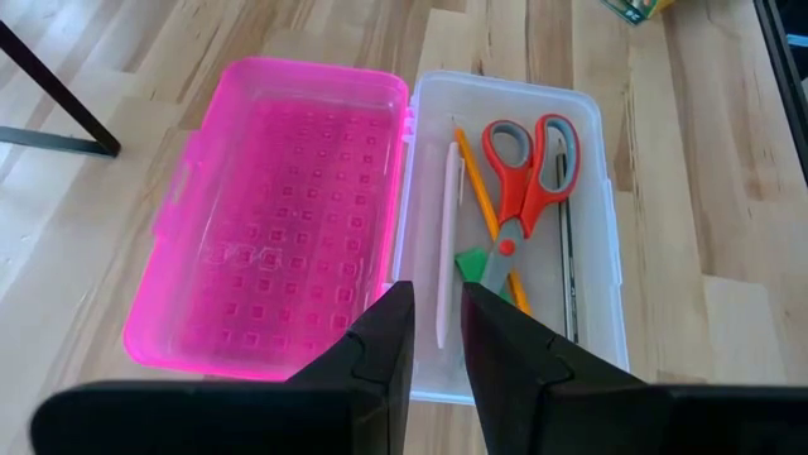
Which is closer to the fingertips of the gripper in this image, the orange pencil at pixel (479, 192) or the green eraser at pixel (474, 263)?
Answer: The green eraser
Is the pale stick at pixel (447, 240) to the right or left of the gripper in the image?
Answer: Right
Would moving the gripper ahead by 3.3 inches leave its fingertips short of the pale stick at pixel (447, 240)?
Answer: Yes
